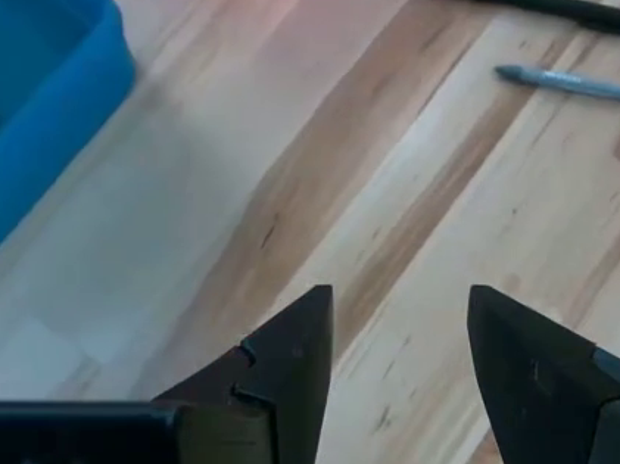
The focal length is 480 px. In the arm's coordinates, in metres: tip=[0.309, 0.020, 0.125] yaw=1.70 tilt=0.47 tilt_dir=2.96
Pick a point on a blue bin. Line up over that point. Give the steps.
Blue bin: pixel (69, 89)
Spot straight below the gripper: (344, 288)
Error right in the picture ~ -0.112 m
Error up in the picture ~ 0.079 m
Picture right, in the arm's axes = (cos(yaw), sin(yaw)) = (cos(1.70), sin(1.70)) = (-0.129, 0.992)
Picture up, in the arm's axes = (-sin(yaw), cos(yaw)) = (-0.992, -0.129)
Move = error right * picture right + error up * picture up = -0.112 * (-0.129, 0.992) + 0.079 * (-0.992, -0.129) = (-0.064, -0.121) m
Goal = tip + move = (0.309, 0.020) + (-0.064, -0.121) = (0.245, -0.101) m
Length of the move = sqrt((-0.064)**2 + (-0.121)**2) = 0.137 m
Lined up to begin with (within 0.02 m)? 0.137 >= 0.02, so no
